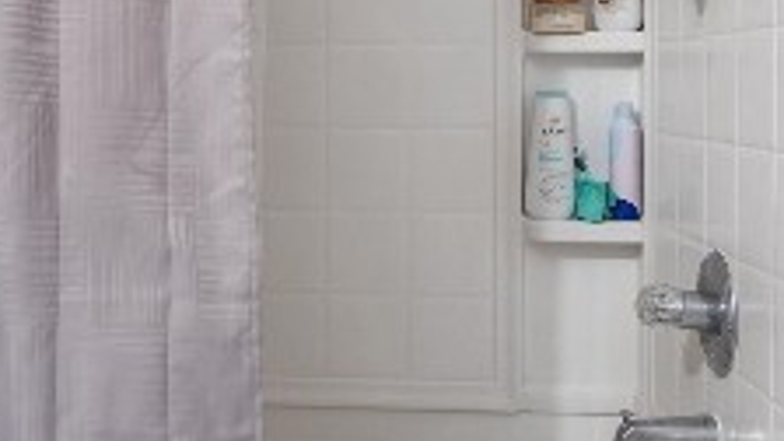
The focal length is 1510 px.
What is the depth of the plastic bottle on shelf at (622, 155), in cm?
267.0
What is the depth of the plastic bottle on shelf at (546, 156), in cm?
268.2
